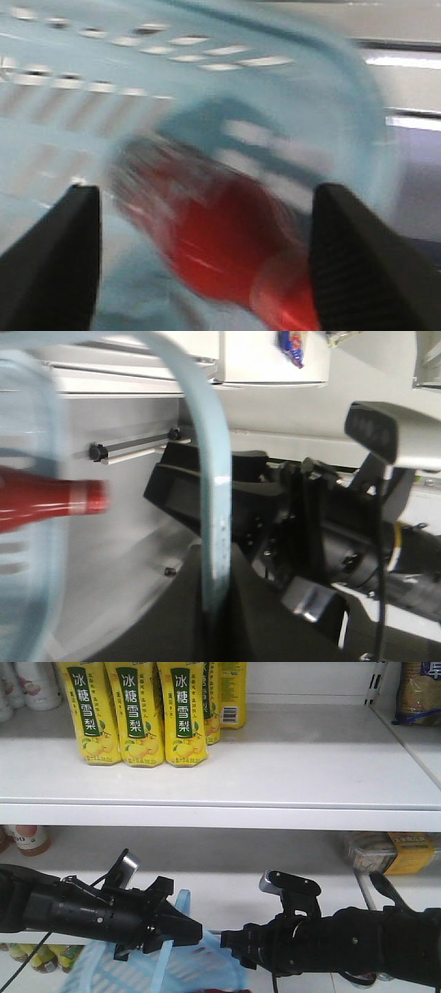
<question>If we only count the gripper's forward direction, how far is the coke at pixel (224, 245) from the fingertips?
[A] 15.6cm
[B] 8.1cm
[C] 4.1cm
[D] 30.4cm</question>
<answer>B</answer>
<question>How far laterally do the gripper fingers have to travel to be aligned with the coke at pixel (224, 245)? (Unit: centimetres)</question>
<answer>0.7cm to the right</answer>
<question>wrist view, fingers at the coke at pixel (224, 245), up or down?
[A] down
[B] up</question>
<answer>A</answer>
